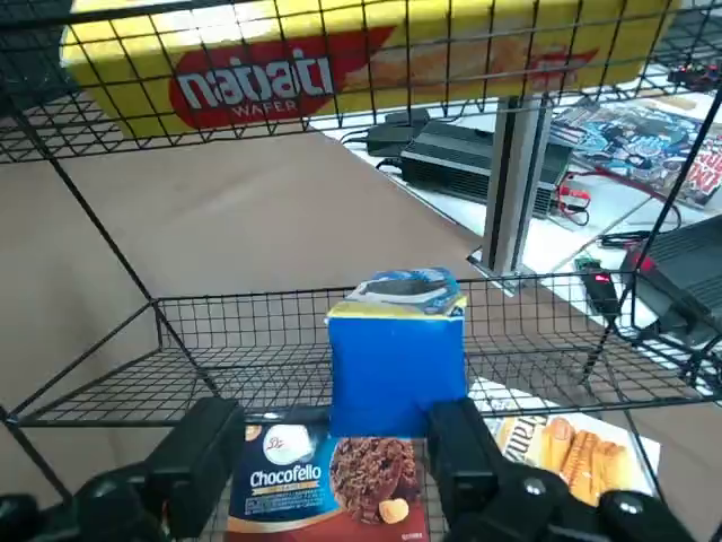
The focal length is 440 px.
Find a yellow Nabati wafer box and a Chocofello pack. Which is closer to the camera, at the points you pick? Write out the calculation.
Yellow Nabati wafer box: pixel (339, 57), depth ~ 14.1 cm
Chocofello pack: pixel (327, 480), depth ~ 35.5 cm
Comparison: 14.1 < 35.5
Closer: yellow Nabati wafer box
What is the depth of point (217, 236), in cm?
69.2
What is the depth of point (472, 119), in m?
0.878
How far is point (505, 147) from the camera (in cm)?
44.1
